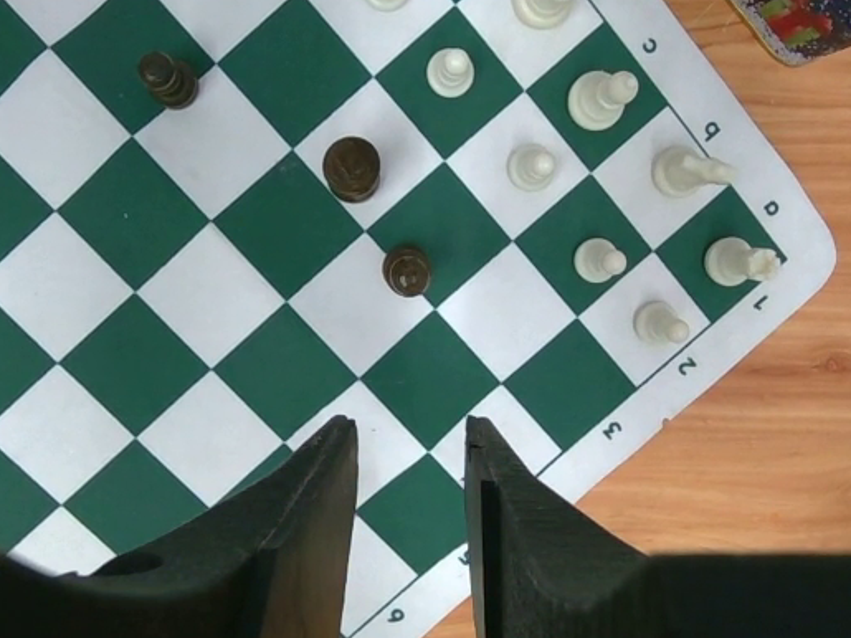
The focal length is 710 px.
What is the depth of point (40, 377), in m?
0.248
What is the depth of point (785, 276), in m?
0.269
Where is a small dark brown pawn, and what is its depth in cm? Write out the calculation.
Pixel: (169, 76)
Opposite edges: (141, 61), (193, 96)
Apparent size = √((193 − 141)² + (96 − 61)²) = 63 px
Actual size ≈ 2.0 cm
Distance = focal length × actual size / apparent size = 710 × 2.0 / 63 = 22.5 cm
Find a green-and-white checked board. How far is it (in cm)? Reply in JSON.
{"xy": [76, 313], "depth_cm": 24.5}
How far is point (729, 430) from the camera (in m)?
0.279
